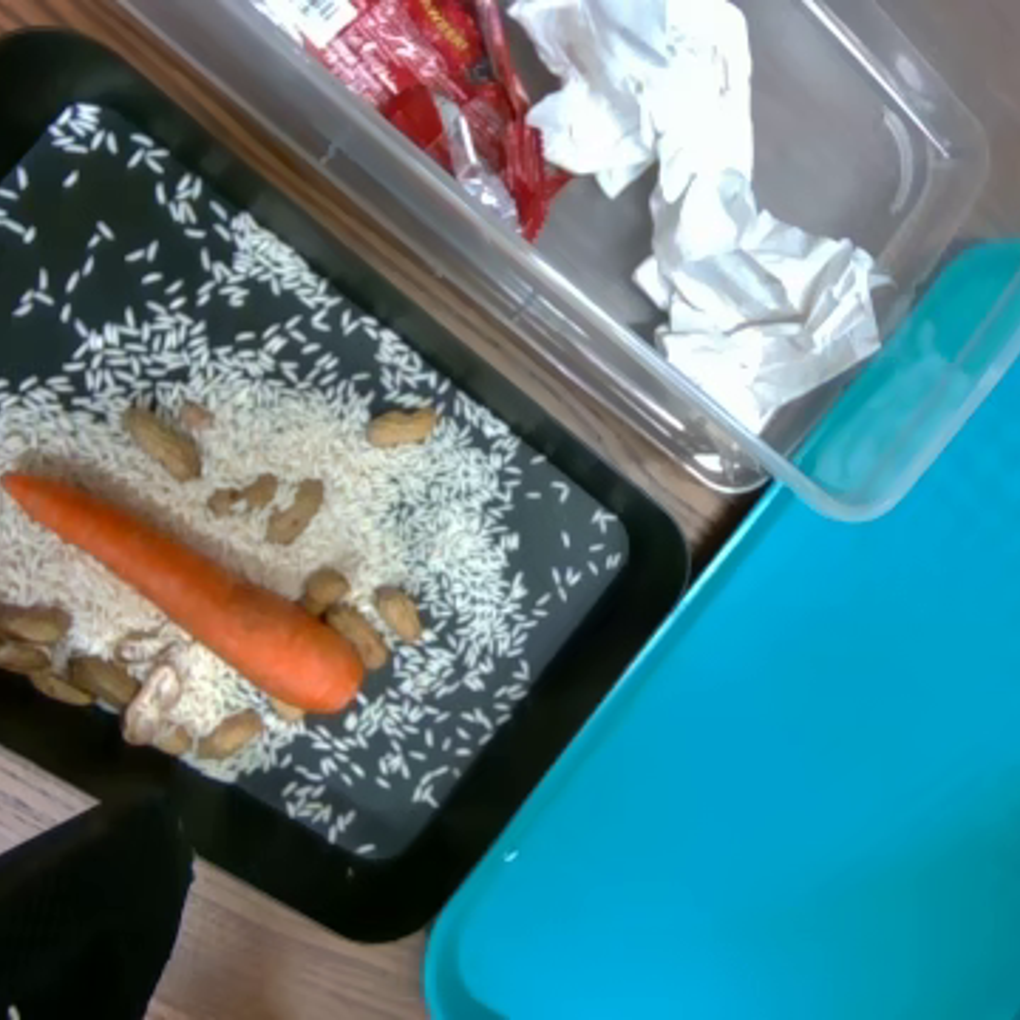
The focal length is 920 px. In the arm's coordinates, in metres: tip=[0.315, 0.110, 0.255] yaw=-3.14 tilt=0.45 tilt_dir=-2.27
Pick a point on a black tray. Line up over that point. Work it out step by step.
Black tray: pixel (41, 72)
Going straight down, the gripper lands at: (415, 522)
Error right in the image ≈ -0.114 m
Error up in the image ≈ 0.144 m
Image right, in the arm's axes = (cos(yaw), sin(yaw)) = (cos(-3.14), sin(-3.14)) = (-1.000, -0.002)
Image up, in the arm's axes = (-sin(yaw), cos(yaw)) = (0.002, -1.000)
Move = error right · image right + error up · image up = -0.114 · (-1.000, -0.002) + 0.144 · (0.002, -1.000) = (0.114, -0.144) m
New position = tip + move = (0.315, 0.110) + (0.114, -0.144) = (0.429, -0.034) m
Distance to move = √(0.114² + (-0.144)²) = 0.184 m
Lined up before moving (within 0.02 m)? 0.184 ≥ 0.02, so no
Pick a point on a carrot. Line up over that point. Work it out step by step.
Carrot: pixel (273, 641)
Going straight down, the gripper lands at: (415, 522)
Error right in the image ≈ -0.049 m
Error up in the image ≈ -0.036 m
Image right, in the arm's axes = (cos(yaw), sin(yaw)) = (cos(-3.14), sin(-3.14)) = (-1.000, -0.002)
Image up, in the arm's axes = (-sin(yaw), cos(yaw)) = (0.002, -1.000)
Move = error right · image right + error up · image up = -0.049 · (-1.000, -0.002) + (-0.036) · (0.002, -1.000) = (0.049, 0.036) m
New position = tip + move = (0.315, 0.110) + (0.049, 0.036) = (0.364, 0.146) m
Distance to move = √(0.049² + 0.036²) = 0.061 m
Lined up before moving (within 0.02 m)? 0.061 ≥ 0.02, so no
